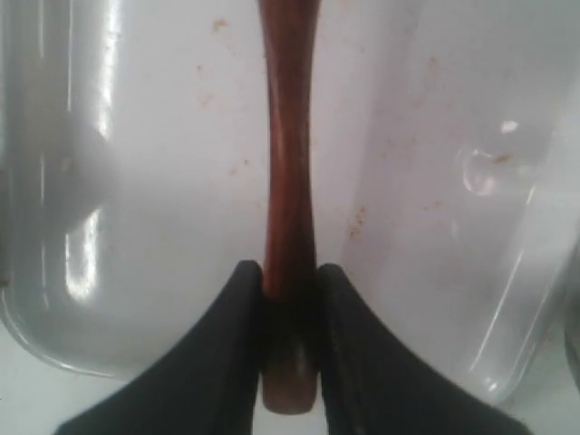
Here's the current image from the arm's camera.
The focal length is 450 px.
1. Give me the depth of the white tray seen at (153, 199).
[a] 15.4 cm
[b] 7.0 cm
a
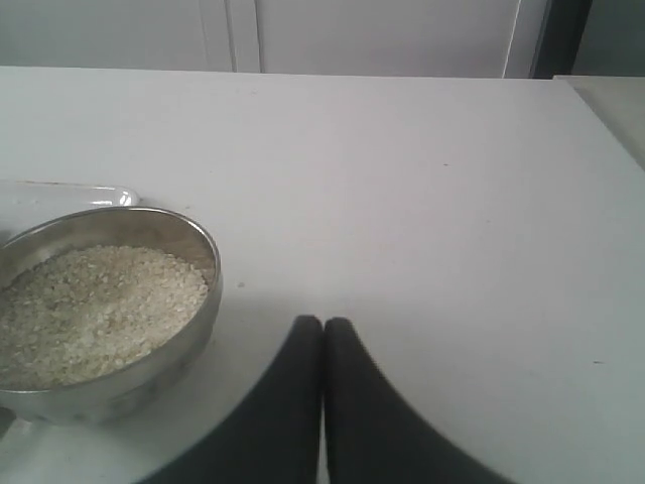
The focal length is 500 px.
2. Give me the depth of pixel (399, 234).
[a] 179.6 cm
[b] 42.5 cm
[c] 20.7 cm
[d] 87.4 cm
b
